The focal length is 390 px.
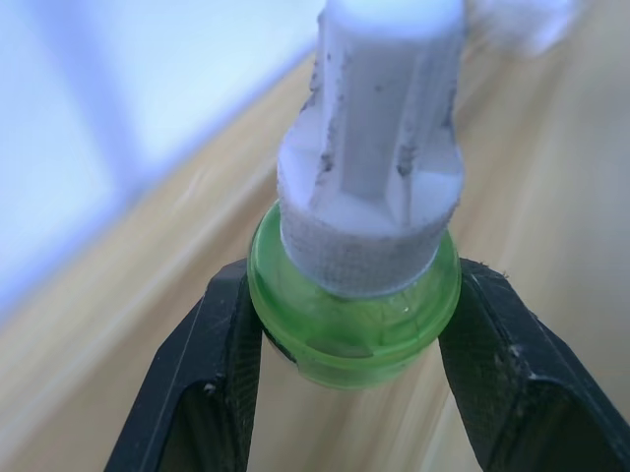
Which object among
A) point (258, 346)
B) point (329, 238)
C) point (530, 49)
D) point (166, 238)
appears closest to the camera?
point (329, 238)

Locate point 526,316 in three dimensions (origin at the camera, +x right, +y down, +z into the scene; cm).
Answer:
(3.6, 1.4, 6.5)

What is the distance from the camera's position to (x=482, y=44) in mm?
322

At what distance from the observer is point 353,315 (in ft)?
0.207

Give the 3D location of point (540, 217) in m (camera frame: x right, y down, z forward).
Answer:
(0.123, -0.008, 0.206)

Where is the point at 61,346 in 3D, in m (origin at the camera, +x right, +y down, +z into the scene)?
(-0.120, 0.054, 0.182)

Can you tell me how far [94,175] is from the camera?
0.689 feet

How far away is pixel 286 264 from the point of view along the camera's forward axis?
6.8cm

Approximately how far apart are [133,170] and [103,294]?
7.6cm

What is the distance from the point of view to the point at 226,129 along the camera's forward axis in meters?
0.281

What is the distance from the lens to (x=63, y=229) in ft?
0.672

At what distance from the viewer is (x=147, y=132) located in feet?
0.751

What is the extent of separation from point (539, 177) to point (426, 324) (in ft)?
0.660

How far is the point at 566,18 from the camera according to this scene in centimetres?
30.4

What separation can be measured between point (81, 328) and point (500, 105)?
0.294m

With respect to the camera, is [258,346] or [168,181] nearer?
[258,346]

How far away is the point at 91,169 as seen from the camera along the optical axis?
8.17 inches

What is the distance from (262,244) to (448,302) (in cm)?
3.5

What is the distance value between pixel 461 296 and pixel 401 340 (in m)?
0.017

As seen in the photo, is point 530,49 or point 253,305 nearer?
point 253,305

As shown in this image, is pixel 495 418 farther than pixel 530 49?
No

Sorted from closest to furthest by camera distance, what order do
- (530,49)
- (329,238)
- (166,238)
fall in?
(329,238), (166,238), (530,49)

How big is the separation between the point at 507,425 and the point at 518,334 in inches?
0.57
